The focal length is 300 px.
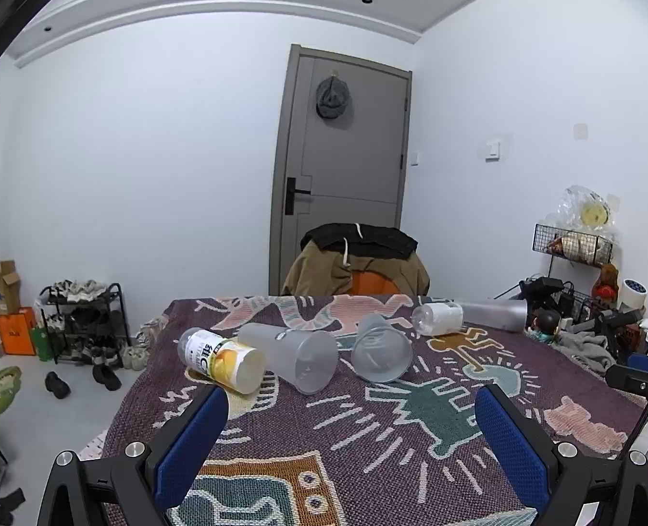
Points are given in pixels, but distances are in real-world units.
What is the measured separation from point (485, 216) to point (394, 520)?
4.383 feet

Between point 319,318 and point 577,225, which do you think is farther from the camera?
point 577,225

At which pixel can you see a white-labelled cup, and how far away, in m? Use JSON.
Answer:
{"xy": [439, 319], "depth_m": 0.542}

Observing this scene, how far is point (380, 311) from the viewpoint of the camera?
0.663 m

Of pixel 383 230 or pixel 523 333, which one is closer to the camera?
pixel 523 333

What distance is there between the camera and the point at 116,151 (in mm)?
1426

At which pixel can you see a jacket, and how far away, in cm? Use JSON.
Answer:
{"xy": [357, 266], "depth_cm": 126.0}

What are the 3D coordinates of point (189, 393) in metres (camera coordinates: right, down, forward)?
(-0.185, 0.167, 0.339)

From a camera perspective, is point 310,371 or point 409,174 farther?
point 409,174

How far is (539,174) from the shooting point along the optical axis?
90.8cm

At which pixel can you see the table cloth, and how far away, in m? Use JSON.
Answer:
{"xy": [299, 446], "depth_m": 0.268}

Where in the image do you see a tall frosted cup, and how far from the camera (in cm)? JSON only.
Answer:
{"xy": [496, 314], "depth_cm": 60.0}

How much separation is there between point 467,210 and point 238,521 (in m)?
1.509

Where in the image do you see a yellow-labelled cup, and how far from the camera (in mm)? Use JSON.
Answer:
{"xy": [225, 357], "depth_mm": 345}

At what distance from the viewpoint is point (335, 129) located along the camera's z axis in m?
1.776

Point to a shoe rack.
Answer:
(83, 321)

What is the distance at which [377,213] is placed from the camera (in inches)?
78.00

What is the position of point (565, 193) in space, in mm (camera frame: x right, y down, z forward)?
(809, -271, 744)

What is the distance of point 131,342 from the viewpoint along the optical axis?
1.674 metres

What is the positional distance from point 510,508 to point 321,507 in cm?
18.3

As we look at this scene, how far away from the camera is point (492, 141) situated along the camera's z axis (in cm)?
115.2

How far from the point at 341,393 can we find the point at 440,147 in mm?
1602

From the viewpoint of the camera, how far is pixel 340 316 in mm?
632
